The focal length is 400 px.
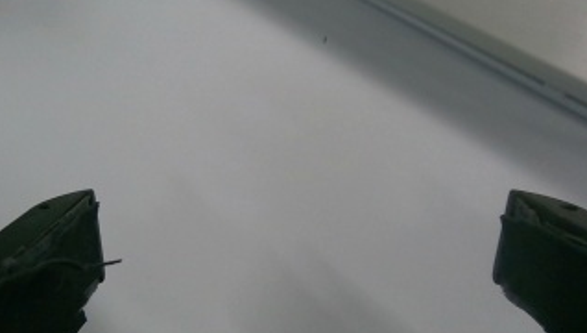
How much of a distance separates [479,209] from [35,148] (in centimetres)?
19.4

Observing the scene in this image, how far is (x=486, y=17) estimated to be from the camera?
0.207m

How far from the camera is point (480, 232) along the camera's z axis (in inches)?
6.38

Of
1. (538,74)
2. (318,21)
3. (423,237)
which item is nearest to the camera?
(423,237)

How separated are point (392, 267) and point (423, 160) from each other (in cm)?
5.3

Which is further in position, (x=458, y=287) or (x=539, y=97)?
(x=539, y=97)

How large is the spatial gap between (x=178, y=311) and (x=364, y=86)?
0.135 m

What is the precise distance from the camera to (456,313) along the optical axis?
0.145 metres

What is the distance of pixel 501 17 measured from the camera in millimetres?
208

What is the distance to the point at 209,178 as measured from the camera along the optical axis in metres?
0.170

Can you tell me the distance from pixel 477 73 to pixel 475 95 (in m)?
0.015

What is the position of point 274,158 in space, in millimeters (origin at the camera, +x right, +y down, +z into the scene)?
(-9, -4, 177)

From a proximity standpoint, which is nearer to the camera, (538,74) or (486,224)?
(486,224)

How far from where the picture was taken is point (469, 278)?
0.498ft

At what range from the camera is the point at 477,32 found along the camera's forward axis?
202mm

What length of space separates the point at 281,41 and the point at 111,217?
126 mm

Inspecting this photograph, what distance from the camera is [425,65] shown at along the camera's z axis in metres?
0.211

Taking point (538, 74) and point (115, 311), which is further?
point (538, 74)

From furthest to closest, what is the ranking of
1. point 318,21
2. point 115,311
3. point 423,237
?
point 318,21 → point 423,237 → point 115,311

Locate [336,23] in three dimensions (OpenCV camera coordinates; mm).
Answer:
(23, -79, 228)

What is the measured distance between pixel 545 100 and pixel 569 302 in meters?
0.152

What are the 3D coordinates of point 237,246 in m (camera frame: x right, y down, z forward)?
(-0.022, 0.031, 0.154)

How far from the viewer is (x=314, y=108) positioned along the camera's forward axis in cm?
19.4
